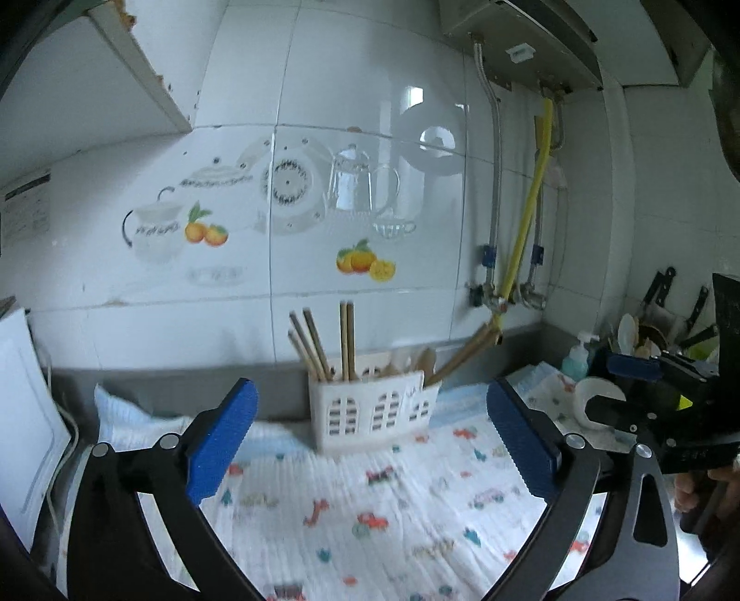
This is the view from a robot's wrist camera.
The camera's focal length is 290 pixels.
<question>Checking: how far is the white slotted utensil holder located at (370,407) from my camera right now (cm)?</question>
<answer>approx. 36.4cm</answer>
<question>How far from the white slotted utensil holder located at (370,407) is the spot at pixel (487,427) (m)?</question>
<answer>approx. 0.241m</answer>
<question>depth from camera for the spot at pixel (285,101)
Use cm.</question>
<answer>approx. 32.4cm</answer>
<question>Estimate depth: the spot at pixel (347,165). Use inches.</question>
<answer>approx. 15.3in</answer>
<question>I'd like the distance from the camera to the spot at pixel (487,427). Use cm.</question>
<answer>approx. 44.6cm</answer>
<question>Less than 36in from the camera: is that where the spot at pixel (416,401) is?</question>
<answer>yes</answer>
